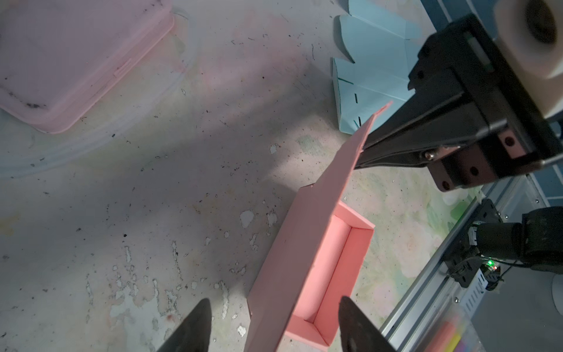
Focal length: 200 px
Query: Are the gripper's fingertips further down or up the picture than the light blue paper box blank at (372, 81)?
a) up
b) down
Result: b) down
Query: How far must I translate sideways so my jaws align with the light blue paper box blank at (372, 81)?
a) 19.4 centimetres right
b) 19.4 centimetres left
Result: a) 19.4 centimetres right
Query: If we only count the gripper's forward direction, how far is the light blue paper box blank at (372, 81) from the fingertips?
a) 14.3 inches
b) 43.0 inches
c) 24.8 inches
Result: a) 14.3 inches
